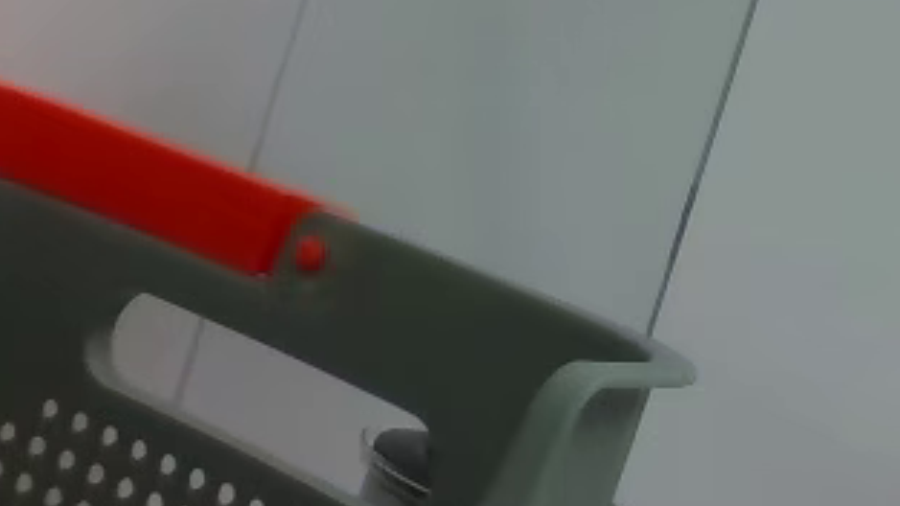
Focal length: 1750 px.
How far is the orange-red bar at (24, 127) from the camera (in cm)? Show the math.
Real size ≈ 2.4 cm
Edges: (9, 179), (34, 94)
Size in the image = √((34 - 9)² + (179 - 94)²) = 89 px
Depth = focal length · real size / size in the image = 1750 · 2.4 / 89 = 47.2 cm
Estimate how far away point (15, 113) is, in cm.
46.9
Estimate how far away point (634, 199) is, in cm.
88.5
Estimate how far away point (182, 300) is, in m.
0.445
